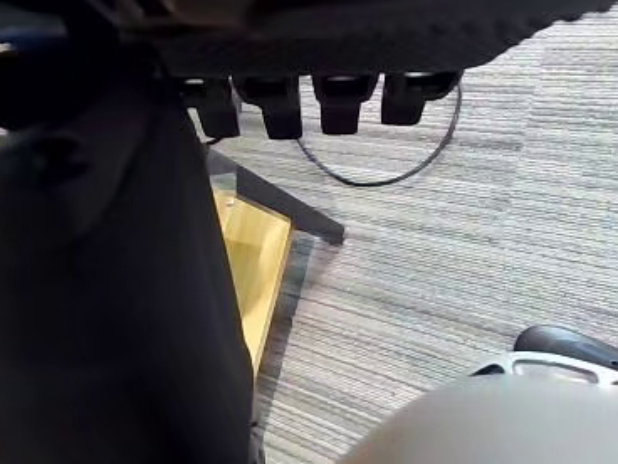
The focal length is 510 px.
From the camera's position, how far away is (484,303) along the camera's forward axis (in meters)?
0.580

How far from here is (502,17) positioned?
0.058 m

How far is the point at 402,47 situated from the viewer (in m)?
0.065

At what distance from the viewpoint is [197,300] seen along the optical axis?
0.054m

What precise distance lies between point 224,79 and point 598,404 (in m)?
0.142

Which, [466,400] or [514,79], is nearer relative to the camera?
[466,400]

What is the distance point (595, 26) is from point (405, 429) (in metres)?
0.640

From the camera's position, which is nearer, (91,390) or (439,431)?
(91,390)

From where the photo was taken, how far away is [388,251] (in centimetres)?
63.7

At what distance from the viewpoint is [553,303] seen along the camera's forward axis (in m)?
0.554

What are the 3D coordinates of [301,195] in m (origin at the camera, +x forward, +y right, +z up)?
(0.703, -0.011, 0.050)

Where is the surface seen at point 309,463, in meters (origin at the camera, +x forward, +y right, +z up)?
(0.628, 0.001, -0.283)

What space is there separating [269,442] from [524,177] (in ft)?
1.488

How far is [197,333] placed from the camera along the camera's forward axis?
5.4cm

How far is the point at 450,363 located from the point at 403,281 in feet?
0.348

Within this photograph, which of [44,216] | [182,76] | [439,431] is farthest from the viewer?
[439,431]

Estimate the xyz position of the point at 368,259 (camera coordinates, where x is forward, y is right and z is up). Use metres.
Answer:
(0.645, 0.076, -0.036)

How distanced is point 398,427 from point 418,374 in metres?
0.522

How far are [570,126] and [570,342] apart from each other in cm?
23.8

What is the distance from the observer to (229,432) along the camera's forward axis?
60 mm

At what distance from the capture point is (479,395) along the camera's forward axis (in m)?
0.133

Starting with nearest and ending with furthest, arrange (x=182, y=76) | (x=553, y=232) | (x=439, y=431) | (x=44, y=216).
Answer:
(x=44, y=216) < (x=182, y=76) < (x=439, y=431) < (x=553, y=232)
